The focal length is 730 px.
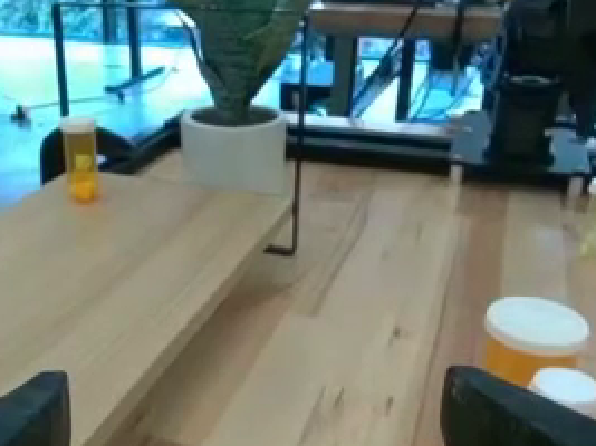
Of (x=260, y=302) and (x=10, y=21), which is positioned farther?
(x=10, y=21)

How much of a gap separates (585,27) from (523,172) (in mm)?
261

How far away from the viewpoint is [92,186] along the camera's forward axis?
53.7cm

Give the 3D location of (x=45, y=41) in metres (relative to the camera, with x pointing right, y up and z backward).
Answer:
(-1.630, 1.174, -4.552)

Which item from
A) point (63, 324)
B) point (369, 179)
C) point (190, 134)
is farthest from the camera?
point (369, 179)

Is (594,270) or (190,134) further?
(190,134)

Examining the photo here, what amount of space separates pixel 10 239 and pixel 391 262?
11.13 inches

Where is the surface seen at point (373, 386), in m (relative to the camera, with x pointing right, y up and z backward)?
(0.041, -0.093, -0.414)

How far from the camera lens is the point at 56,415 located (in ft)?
0.292

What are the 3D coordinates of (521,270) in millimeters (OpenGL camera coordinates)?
(162, -37, -565)

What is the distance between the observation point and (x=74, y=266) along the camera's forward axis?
43.2 cm

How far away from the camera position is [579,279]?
0.554m

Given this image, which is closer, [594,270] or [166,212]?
[166,212]

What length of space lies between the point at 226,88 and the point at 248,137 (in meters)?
0.055

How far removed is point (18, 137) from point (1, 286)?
11.354 feet

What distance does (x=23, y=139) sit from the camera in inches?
141.34

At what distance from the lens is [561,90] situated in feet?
2.365

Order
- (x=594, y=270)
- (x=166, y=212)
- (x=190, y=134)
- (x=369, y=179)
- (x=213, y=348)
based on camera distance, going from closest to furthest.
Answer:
1. (x=213, y=348)
2. (x=166, y=212)
3. (x=594, y=270)
4. (x=190, y=134)
5. (x=369, y=179)

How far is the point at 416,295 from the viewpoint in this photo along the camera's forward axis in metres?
0.519

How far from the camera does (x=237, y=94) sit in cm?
64.8

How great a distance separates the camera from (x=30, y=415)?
0.269ft

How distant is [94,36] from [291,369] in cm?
458.3

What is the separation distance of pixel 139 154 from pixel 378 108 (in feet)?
8.417
